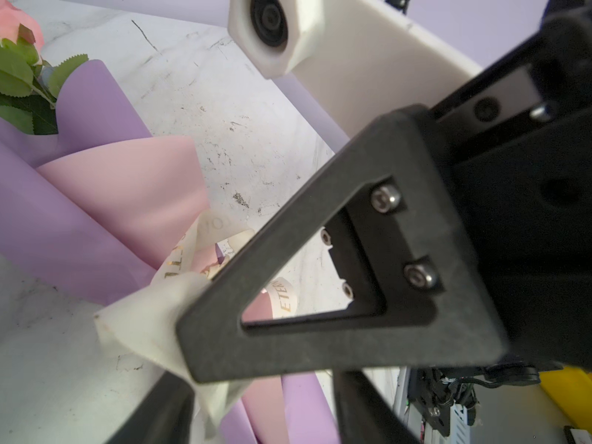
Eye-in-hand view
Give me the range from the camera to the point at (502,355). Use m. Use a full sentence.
Relative to the camera, the point at (502,355) sits at a depth of 0.067 m.
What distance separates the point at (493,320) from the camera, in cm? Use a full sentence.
From where the picture was taken, the point at (493,320) is about 6.7 cm away.
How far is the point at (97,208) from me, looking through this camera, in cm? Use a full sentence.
Looking through the camera, the point at (97,208) is about 15.8 cm away.
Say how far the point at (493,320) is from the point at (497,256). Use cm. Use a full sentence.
Measured in 3D, the distance from the point at (493,320) to the point at (497,256) is 1.5 cm.
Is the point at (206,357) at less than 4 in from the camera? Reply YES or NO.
YES.
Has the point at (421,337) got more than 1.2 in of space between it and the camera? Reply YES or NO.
YES.
